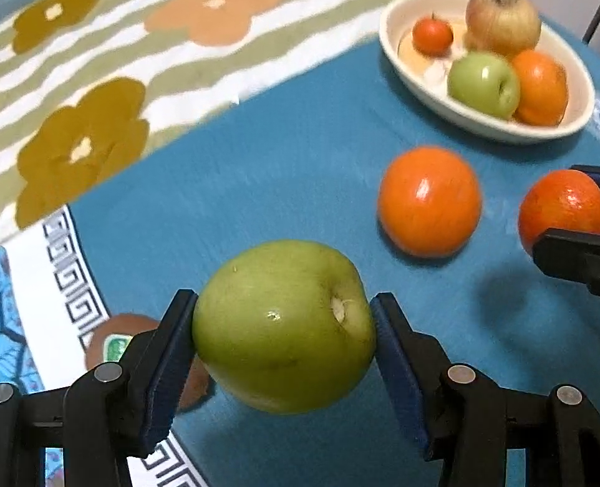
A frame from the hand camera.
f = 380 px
Along the viewing direction, how far away is point column 412, row 24?
A: 1319 millimeters B: 305 millimeters C: 147 millimeters D: 635 millimeters
B
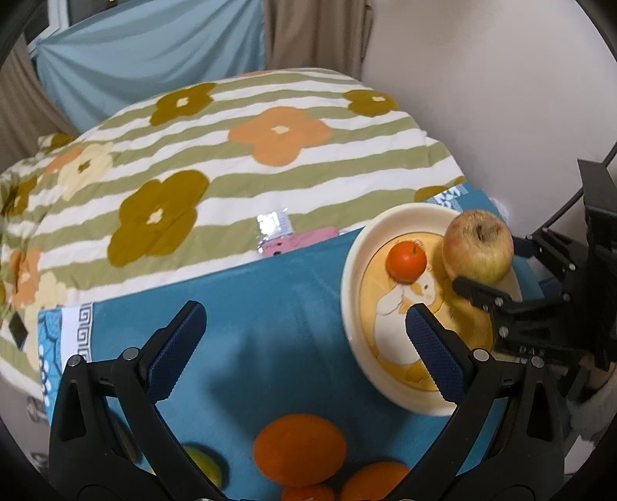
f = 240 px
Along the viewing direction, how far away is point column 361, row 314?
A: 92 millimeters B: 46 millimeters C: 23 millimeters D: 185 millimeters
D
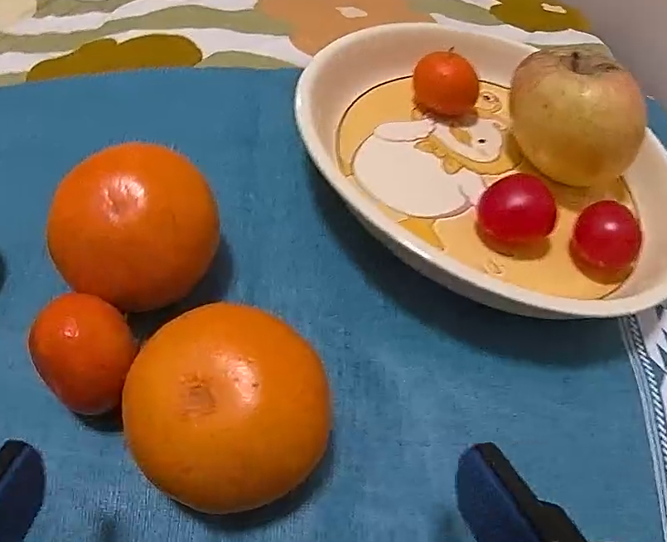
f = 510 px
Along the viewing direction, how far away is point column 632, row 509?
A: 87 millimeters B: 152 millimeters
B
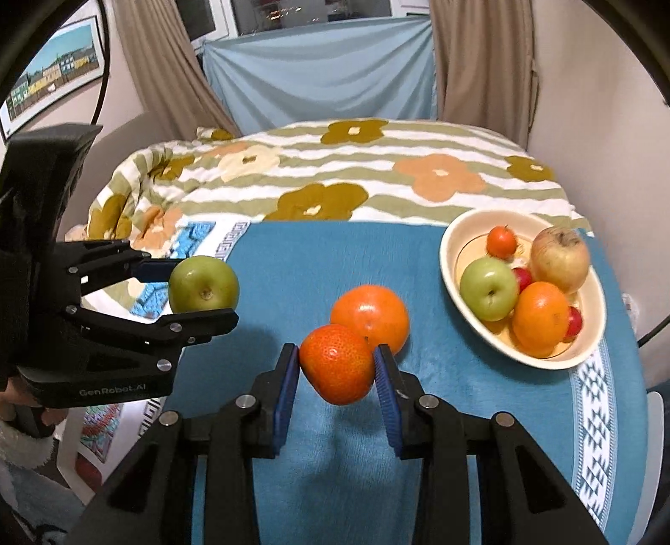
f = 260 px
Along the viewing direction, how far away is point column 529, row 162?
A: 496 millimeters B: 727 millimeters
B
